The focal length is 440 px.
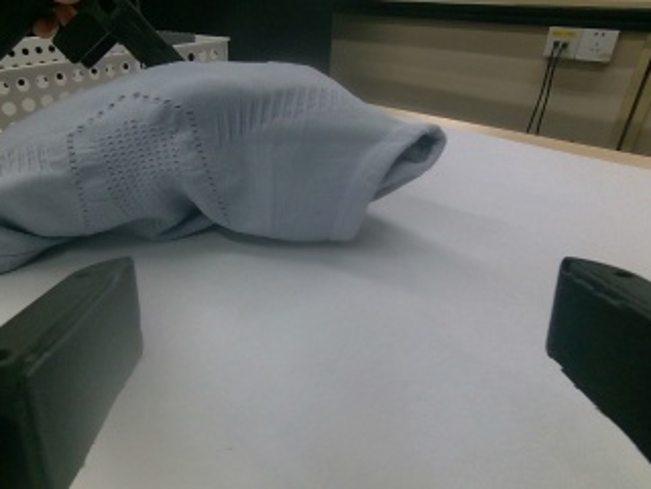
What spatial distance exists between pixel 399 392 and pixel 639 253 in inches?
7.48

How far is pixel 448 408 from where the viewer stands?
0.175 m

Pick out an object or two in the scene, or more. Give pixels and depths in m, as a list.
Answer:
- garment (180,161): 0.241 m

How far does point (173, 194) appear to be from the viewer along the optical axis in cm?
25.5

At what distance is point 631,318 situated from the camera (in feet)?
0.253

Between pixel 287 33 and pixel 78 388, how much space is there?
51.31 inches

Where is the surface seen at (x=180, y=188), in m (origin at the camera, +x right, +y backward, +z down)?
(-0.084, -0.251, -0.032)

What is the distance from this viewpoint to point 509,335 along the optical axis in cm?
21.0

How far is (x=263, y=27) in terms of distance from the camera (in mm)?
1126

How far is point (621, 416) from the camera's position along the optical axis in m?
0.081

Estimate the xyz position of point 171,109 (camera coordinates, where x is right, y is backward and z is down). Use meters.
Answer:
(-0.082, -0.232, -0.073)

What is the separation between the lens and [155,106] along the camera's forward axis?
0.760ft

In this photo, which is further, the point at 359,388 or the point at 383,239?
the point at 383,239

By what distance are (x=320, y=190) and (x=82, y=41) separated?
173 mm

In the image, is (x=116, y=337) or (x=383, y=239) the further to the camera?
(x=383, y=239)

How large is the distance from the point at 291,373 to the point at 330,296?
5.5 centimetres

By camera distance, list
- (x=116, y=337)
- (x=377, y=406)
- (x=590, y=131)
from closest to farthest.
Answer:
(x=116, y=337)
(x=377, y=406)
(x=590, y=131)

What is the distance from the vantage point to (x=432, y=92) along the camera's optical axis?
5.225ft
